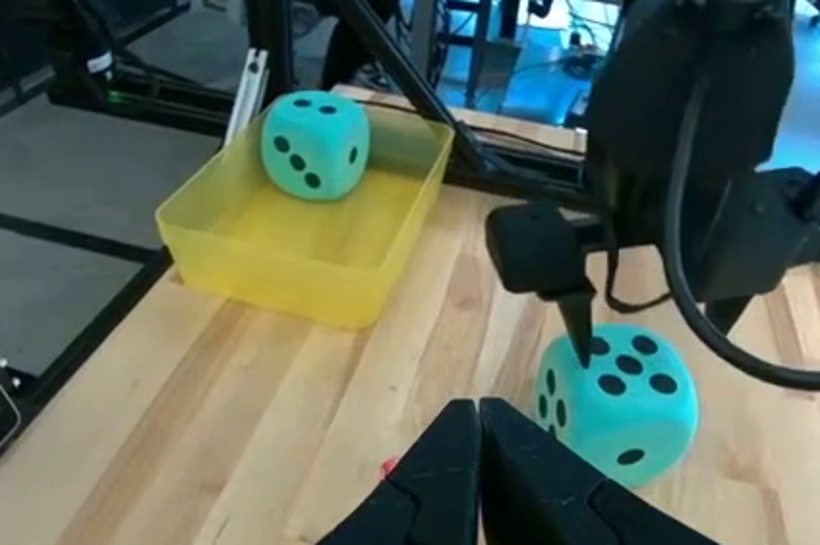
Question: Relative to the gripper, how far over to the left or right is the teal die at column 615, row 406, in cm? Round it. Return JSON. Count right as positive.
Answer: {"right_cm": 10}

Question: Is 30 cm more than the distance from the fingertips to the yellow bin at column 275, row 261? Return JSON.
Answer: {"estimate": false}

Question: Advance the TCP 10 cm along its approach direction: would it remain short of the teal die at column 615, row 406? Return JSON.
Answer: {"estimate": true}

